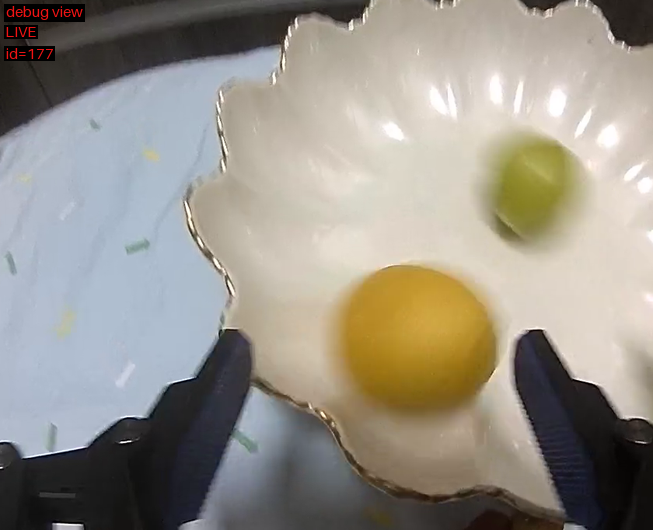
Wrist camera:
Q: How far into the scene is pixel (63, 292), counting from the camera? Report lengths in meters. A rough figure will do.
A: 0.24 metres
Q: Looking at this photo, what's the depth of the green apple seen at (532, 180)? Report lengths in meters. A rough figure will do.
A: 0.20 metres
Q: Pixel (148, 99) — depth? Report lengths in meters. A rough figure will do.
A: 0.31 metres
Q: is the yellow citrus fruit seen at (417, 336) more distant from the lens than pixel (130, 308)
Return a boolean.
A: false
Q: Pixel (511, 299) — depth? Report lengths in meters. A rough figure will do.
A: 0.22 metres
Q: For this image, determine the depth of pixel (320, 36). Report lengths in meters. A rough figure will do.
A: 0.23 metres
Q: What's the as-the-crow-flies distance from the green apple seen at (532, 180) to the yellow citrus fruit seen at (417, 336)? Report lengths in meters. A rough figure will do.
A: 0.10 metres
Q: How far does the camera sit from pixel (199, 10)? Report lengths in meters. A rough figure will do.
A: 0.47 metres
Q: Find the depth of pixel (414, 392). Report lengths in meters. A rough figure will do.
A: 0.16 metres
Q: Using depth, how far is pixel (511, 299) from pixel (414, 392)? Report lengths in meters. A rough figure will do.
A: 0.08 metres
